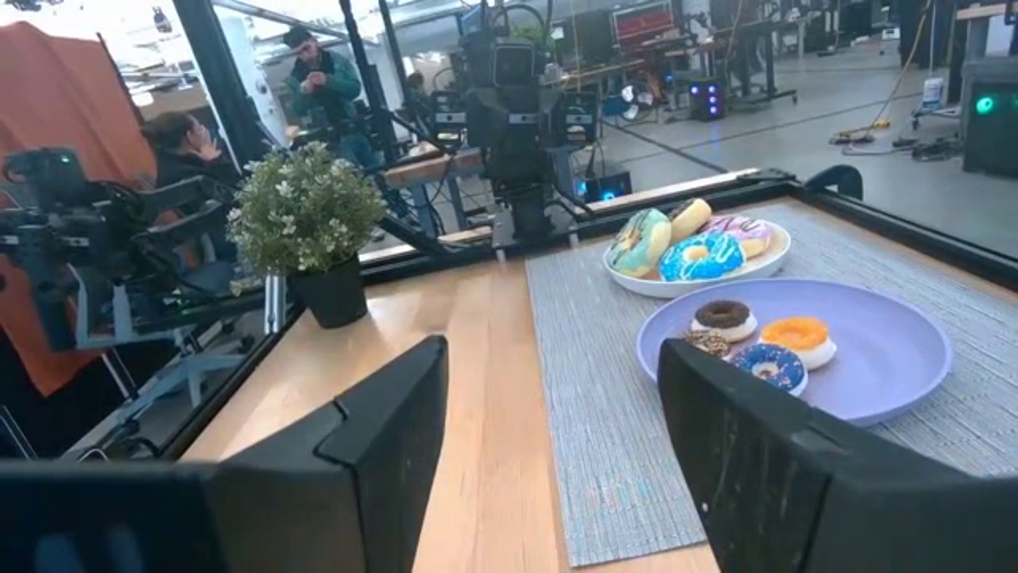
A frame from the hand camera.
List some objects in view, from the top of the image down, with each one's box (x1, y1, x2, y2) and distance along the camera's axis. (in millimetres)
orange curtain: [0, 22, 156, 396]; 2451 mm
black computer tower: [689, 78, 727, 121]; 4958 mm
potted plant: [229, 143, 385, 328]; 585 mm
chocolate donut: [668, 199, 713, 244]; 581 mm
gray woven placemat: [526, 204, 1018, 567]; 309 mm
green frosted donut: [609, 209, 671, 277]; 554 mm
pink frosted donut: [700, 215, 773, 259]; 549 mm
white bowl: [603, 221, 792, 299]; 499 mm
blue frosted donut: [659, 232, 746, 282]; 510 mm
purple plate: [636, 279, 951, 427]; 355 mm
chocolate donut: [690, 301, 757, 344]; 414 mm
orange frosted donut: [760, 317, 837, 369]; 366 mm

